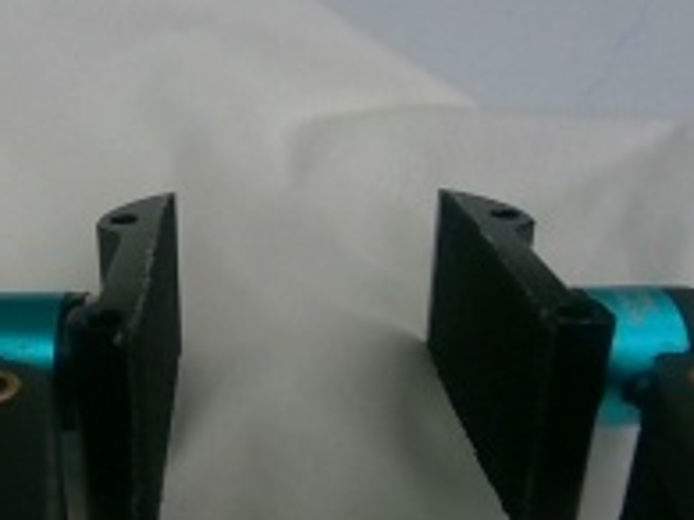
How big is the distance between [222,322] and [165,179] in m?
0.03

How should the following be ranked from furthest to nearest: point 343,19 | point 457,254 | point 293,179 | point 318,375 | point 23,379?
point 343,19, point 293,179, point 318,375, point 457,254, point 23,379

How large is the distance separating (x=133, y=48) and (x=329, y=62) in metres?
0.04

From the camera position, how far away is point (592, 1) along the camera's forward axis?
19.0 centimetres

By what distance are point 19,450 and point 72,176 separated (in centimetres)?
9.7

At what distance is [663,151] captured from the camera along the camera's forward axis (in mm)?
166

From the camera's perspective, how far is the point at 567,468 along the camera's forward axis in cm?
7.9

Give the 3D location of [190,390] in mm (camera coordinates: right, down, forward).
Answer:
(-26, 21, 124)

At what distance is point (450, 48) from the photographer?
175 millimetres

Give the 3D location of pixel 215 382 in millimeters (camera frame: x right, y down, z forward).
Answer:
(-22, 20, 125)

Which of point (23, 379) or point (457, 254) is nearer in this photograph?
point (23, 379)

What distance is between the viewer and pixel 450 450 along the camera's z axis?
12.4cm

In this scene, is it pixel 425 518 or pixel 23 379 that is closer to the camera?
pixel 23 379

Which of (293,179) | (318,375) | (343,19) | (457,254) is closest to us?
(457,254)

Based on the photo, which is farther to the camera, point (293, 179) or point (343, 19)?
point (343, 19)

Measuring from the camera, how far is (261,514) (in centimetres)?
11.4

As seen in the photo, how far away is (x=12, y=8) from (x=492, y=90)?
0.11 meters

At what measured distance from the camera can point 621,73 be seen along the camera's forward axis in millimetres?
177

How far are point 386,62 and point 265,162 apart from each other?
0.123 ft

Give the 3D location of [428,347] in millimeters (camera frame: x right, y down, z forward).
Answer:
(13, 14, 131)

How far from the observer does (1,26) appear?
0.17m

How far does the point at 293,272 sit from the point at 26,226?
51mm

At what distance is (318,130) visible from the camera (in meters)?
0.16
